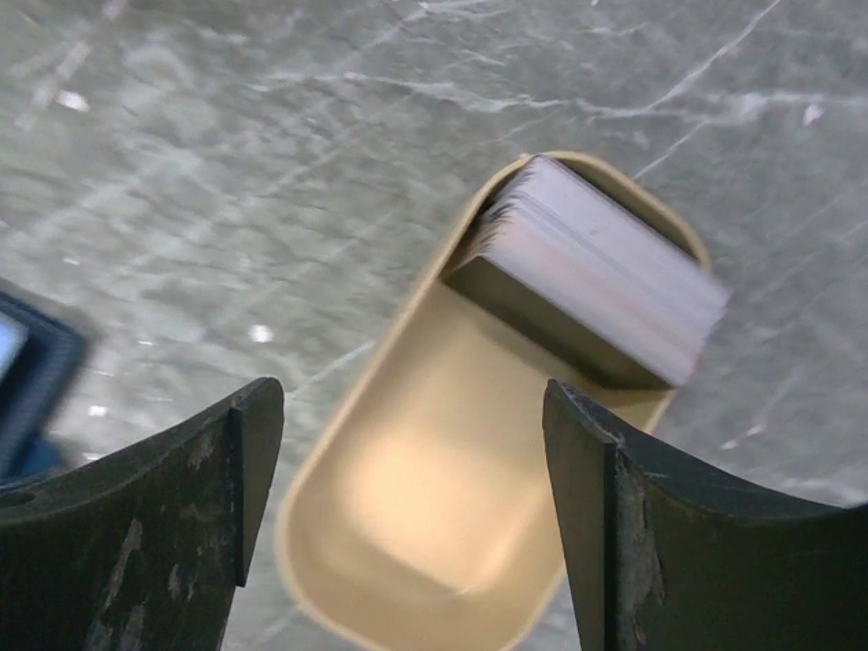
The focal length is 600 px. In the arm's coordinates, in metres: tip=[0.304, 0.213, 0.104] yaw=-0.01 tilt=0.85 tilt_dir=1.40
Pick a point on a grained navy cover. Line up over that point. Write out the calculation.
Grained navy cover: pixel (21, 406)
Going straight down, the gripper lands at: (377, 356)
Error right in the image ~ -0.136 m
Error up in the image ~ -0.017 m
Image right, in the arm's axes = (cos(yaw), sin(yaw)) = (cos(-0.01), sin(-0.01)) = (1.000, -0.010)
Image up, in the arm's axes = (-sin(yaw), cos(yaw)) = (0.010, 1.000)
Move = error right * image right + error up * image up = -0.136 * (1.000, -0.010) + (-0.017) * (0.010, 1.000) = (-0.136, -0.016) m
Goal = tip + move = (0.304, 0.213) + (-0.136, -0.016) = (0.168, 0.197) m
Length of the move = sqrt((-0.136)**2 + (-0.016)**2) = 0.137 m
Already lined up (within 0.02 m)? 0.137 >= 0.02, so no
